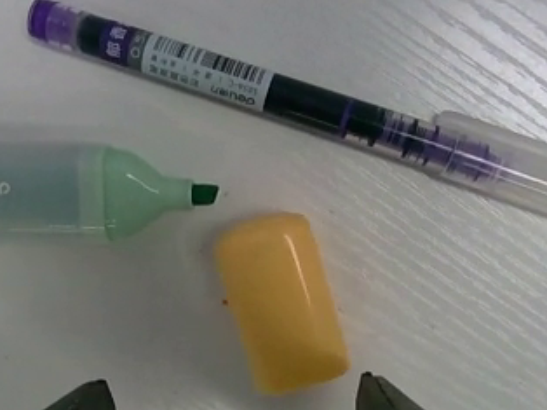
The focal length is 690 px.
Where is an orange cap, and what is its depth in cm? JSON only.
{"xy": [267, 257], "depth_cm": 15.7}
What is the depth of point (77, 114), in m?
0.165
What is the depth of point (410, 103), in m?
0.159
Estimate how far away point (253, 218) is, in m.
0.167
